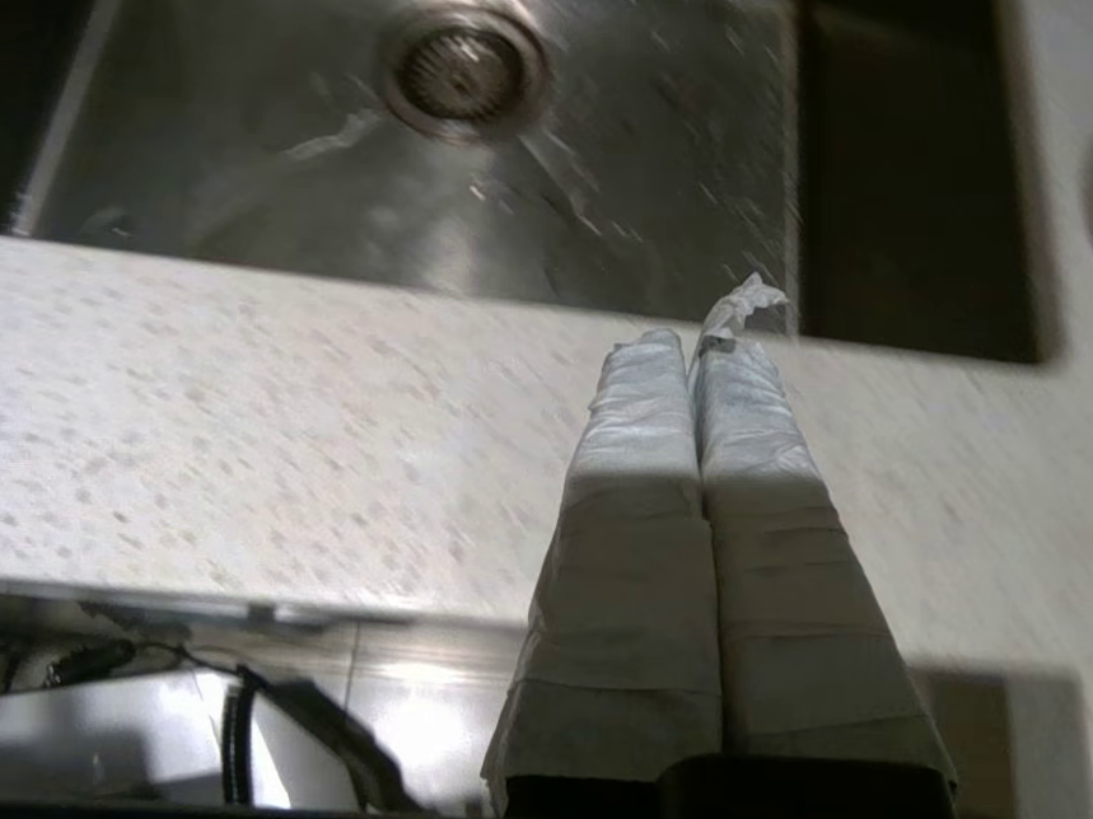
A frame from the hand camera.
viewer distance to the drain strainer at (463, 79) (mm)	563
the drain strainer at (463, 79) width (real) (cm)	10.8
